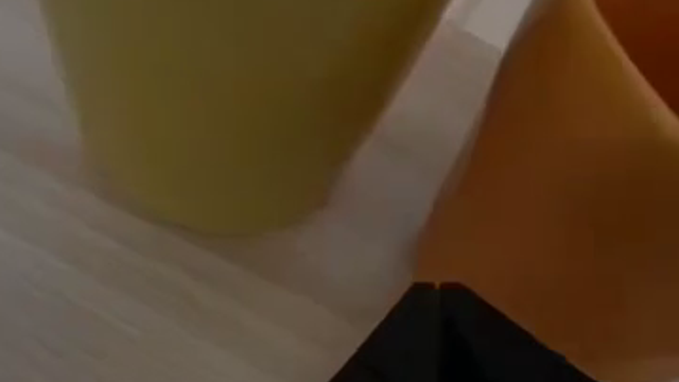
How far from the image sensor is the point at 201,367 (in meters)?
0.144

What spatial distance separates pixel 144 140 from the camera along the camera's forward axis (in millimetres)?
137

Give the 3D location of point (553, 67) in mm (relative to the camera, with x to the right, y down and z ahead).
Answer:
(34, -20, 95)

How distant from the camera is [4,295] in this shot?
0.470 feet

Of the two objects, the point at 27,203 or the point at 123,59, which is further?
the point at 27,203

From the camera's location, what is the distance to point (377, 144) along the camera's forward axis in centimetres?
19.6

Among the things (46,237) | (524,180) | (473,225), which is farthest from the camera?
(46,237)

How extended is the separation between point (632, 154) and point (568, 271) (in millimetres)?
30

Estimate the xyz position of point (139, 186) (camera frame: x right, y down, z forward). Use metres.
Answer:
(-0.049, -0.001, 0.155)

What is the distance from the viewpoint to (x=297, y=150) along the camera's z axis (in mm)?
136

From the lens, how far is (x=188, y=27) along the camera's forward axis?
103 millimetres

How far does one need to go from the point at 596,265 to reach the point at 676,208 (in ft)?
0.067

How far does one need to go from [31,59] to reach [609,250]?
0.165 m

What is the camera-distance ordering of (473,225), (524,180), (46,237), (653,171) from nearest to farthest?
(653,171) < (524,180) < (473,225) < (46,237)

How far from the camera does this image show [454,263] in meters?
0.139

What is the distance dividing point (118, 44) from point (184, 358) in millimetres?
72

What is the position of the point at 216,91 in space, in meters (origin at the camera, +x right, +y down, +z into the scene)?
(-0.022, -0.018, 0.116)

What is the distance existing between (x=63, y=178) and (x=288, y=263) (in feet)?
0.203

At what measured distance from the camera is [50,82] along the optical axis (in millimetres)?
180

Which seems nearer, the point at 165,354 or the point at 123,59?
the point at 123,59

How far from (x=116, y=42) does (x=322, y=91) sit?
0.124 feet

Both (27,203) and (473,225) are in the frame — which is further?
(27,203)

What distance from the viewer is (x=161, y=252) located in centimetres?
15.8
